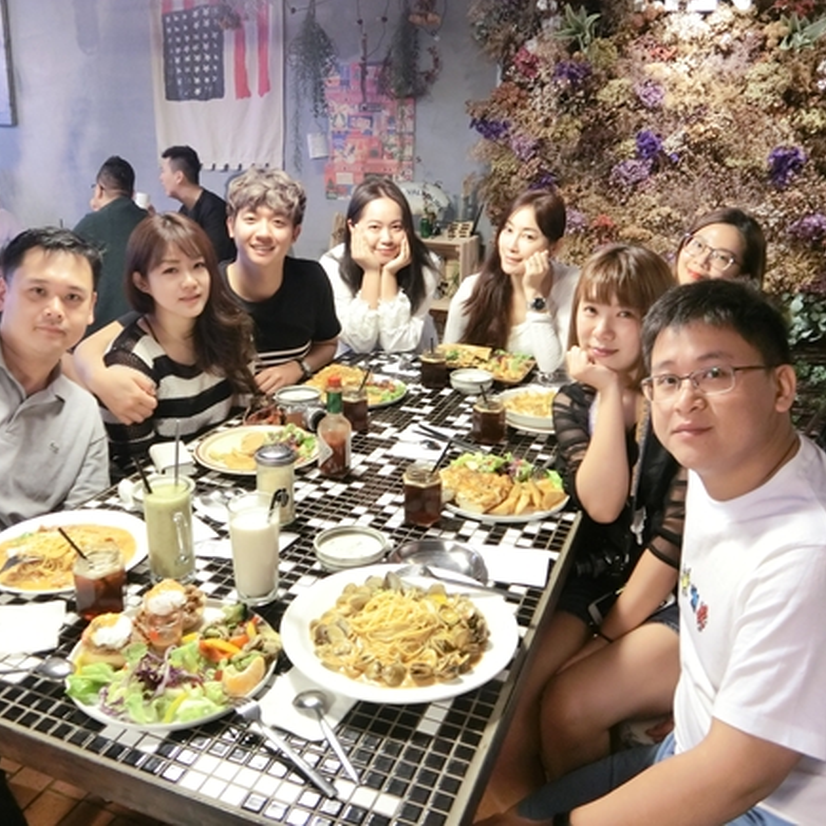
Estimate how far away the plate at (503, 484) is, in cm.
136.6
